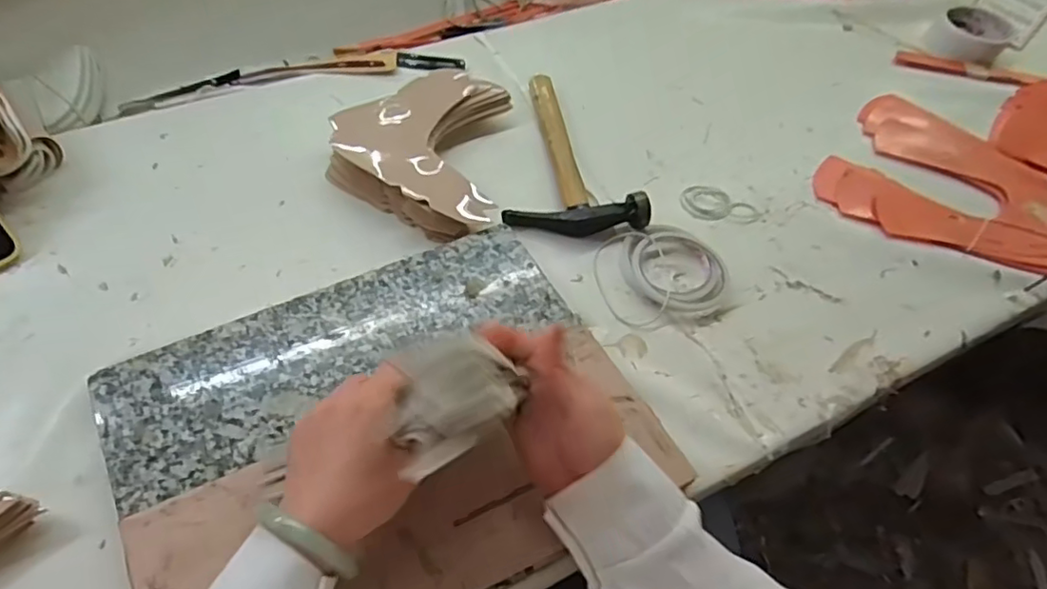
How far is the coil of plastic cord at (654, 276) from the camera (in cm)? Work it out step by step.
Opposite edges: (594, 276), (728, 276)
Physical span ~ 12.6 cm
Apparent span = 728 - 594 = 134 px
Focal length ~ 590 px
Depth = focal length * physical span / apparent span = 590 * 12.6 / 134 = 55.5 cm
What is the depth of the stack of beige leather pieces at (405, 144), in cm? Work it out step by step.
Opposite edges: (336, 113), (504, 112)
Physical span ~ 17.5 cm
Apparent span = sqrt((504 - 336)**2 + (113 - 112)**2) = 168 px
Depth = focal length * physical span / apparent span = 590 * 17.5 / 168 = 61.5 cm
